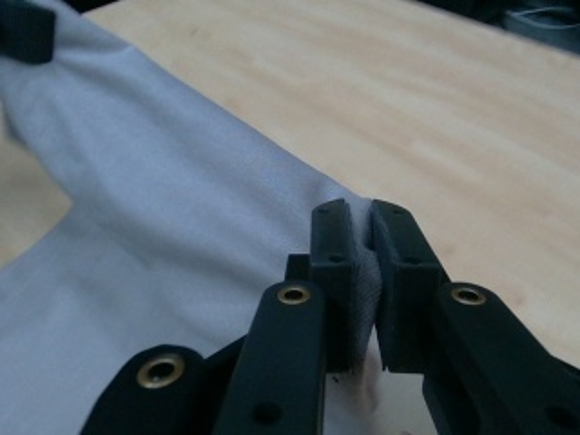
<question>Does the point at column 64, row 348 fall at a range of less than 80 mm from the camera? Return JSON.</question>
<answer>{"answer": false}</answer>
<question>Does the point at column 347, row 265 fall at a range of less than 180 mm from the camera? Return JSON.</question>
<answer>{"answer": true}</answer>
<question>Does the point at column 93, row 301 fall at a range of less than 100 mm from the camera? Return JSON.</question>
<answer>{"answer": false}</answer>
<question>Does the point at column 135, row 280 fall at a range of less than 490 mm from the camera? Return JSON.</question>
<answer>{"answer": true}</answer>
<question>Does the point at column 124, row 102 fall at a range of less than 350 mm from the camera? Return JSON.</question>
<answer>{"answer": true}</answer>
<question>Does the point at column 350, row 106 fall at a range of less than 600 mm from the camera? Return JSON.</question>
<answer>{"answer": true}</answer>
